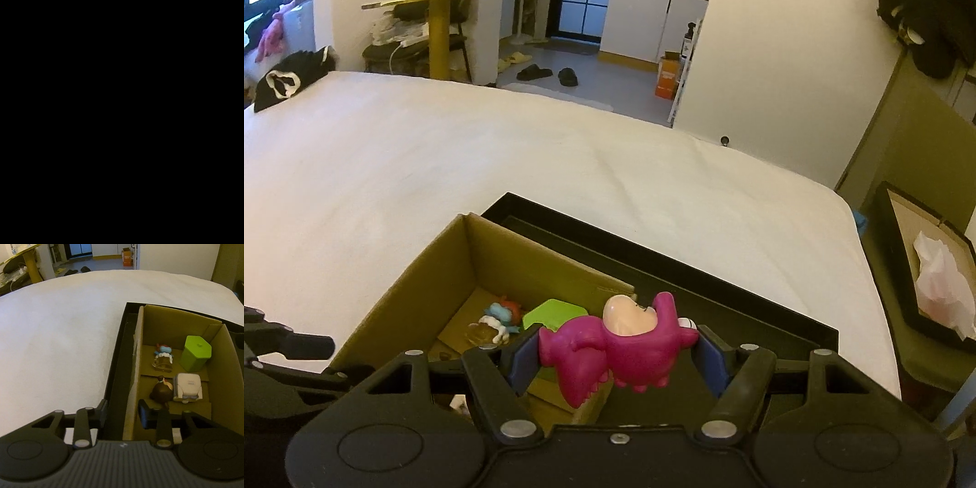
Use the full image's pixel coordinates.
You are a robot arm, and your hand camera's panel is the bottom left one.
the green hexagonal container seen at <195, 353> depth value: 8.0 inches.
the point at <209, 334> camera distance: 8.5 inches.
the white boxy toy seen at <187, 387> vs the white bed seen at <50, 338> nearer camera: The white boxy toy.
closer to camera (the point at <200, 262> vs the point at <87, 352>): The point at <87, 352>.
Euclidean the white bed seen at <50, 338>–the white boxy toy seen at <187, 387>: 12.5 inches.
